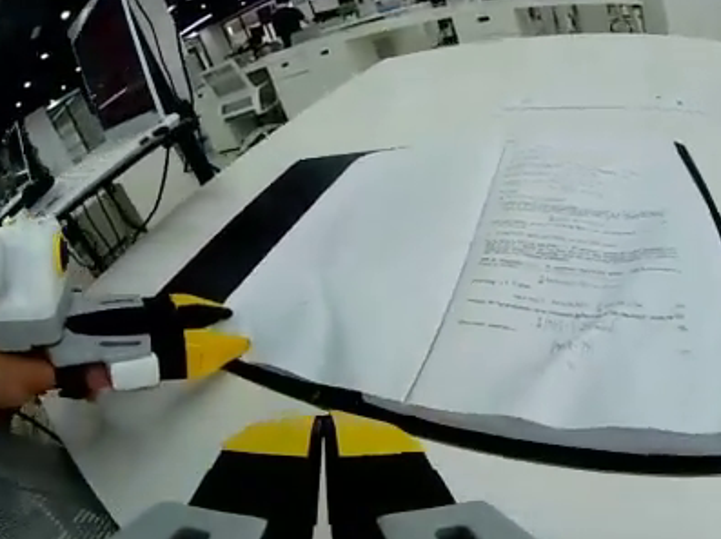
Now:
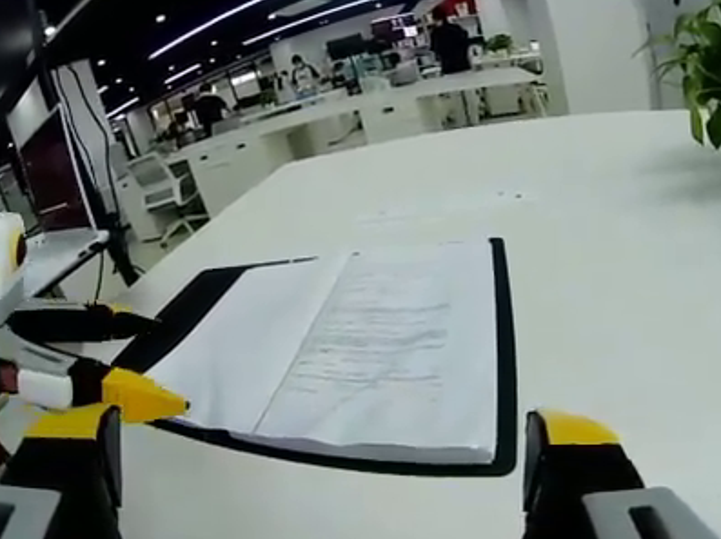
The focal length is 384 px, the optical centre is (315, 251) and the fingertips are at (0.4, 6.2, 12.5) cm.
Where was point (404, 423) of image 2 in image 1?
[657, 392]
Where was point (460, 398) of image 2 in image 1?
[718, 352]
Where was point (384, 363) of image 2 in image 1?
[603, 290]
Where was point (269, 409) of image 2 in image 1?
[432, 358]
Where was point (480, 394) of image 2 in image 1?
out of view
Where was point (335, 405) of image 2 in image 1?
[546, 356]
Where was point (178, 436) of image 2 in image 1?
[272, 391]
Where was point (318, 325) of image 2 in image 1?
[488, 226]
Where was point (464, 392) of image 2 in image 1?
[720, 344]
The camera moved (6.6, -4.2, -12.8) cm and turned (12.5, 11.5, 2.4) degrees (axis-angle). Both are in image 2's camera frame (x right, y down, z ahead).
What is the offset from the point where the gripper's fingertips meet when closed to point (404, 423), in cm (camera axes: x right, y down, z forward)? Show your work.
Match in image 1: (657, 392)
Lens distortion: too large to triangulate
Depth by eye ~ 24.7 cm
Right of the camera ~ 6.3 cm
Down from the camera ~ 12.2 cm
Offset = (right, down, depth) - fingertips = (6.3, 12.2, 24.7) - (0.4, 6.2, 12.5) = (5.9, 6.0, 12.2) cm
Between the fingers? no
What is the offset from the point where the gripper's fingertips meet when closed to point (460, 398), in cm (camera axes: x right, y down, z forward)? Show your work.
Match in image 1: (718, 352)
Lens distortion: too large to triangulate
Depth by eye ~ 25.0 cm
Right of the camera ~ 10.5 cm
Down from the camera ~ 10.7 cm
Offset = (right, down, depth) - fingertips = (10.5, 10.7, 25.0) - (0.4, 6.2, 12.5) = (10.1, 4.5, 12.5) cm
Between the fingers? no
